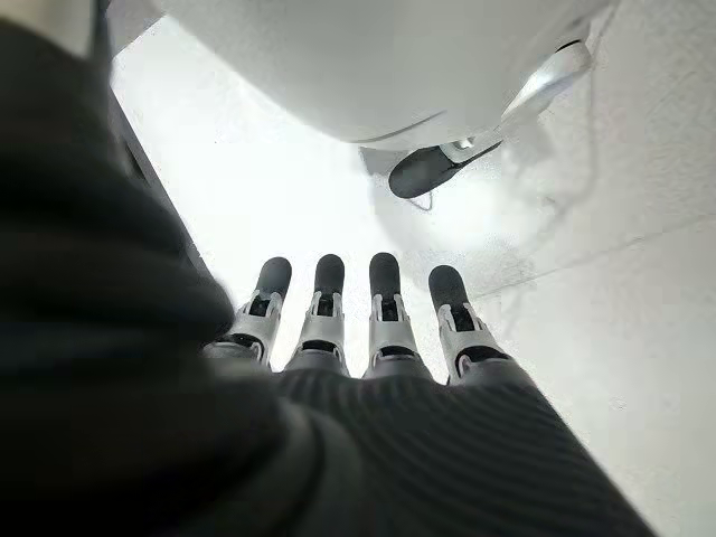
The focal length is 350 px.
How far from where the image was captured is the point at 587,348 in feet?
1.311

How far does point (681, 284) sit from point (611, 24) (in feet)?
0.910

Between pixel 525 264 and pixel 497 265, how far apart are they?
2.9 centimetres

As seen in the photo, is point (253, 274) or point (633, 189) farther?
point (253, 274)

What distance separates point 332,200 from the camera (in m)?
0.458

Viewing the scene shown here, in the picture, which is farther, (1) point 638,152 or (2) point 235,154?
(2) point 235,154

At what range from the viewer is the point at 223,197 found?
499 mm

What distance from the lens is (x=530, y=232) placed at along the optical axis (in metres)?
0.404

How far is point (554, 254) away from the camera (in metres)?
0.401

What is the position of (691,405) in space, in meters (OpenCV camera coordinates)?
(0.376, 0.164, 0.377)

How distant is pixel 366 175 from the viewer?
1.450ft

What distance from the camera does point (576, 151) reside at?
0.389 metres

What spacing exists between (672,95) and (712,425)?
1.125ft

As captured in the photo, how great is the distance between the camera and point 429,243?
434mm

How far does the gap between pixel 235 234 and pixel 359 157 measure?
207 millimetres

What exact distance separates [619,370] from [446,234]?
23.2cm

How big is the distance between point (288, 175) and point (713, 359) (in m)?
0.508

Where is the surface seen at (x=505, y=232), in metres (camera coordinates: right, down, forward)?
(0.199, -0.019, 0.411)

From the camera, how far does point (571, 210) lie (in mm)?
393

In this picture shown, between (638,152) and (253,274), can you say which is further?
(253,274)

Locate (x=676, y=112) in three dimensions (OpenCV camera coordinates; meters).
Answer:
(0.347, -0.138, 0.365)
